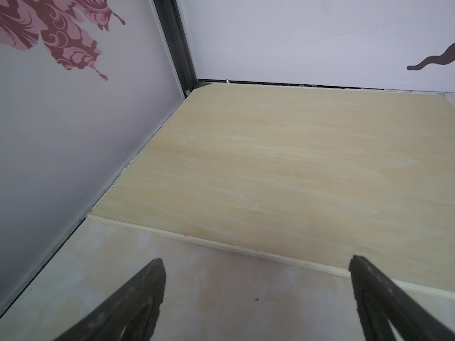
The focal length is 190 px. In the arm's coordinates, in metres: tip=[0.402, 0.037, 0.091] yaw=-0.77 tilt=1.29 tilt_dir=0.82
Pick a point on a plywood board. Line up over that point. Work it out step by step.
Plywood board: at (305, 180)
Spot straight below the gripper: (260, 310)
Error right in the picture ~ 0.056 m
Error up in the picture ~ 0.116 m
Picture right, in the arm's axes = (cos(yaw), sin(yaw)) = (cos(-0.77), sin(-0.77)) = (0.718, -0.696)
Picture up, in the arm's axes = (-sin(yaw), cos(yaw)) = (0.696, 0.718)
Move = error right * picture right + error up * picture up = 0.056 * (0.718, -0.696) + 0.116 * (0.696, 0.718) = (0.121, 0.044) m
New position = tip + move = (0.402, 0.037) + (0.121, 0.044) = (0.523, 0.081) m
Length of the move = sqrt(0.121**2 + 0.044**2) = 0.129 m
Already lined up (within 0.02 m)? 0.129 >= 0.02, so no
